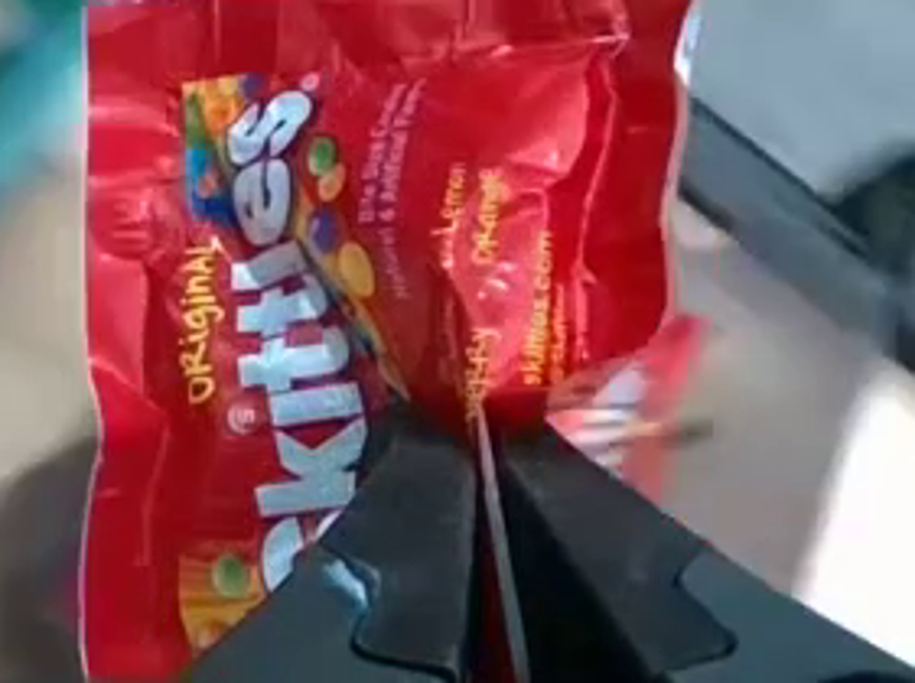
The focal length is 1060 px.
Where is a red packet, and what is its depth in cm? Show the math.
Location: (389, 125)
Opposite edges: (88, 280), (668, 285)
Size in the image = sqrt((668 - 88)^2 + (285 - 280)^2) = 580 px
Actual size ≈ 6.5 cm
Distance = focal length * actual size / size in the image = 1060 * 6.5 / 580 = 11.9 cm
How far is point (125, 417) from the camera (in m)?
0.119
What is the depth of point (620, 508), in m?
0.081
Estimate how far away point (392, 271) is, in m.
0.107
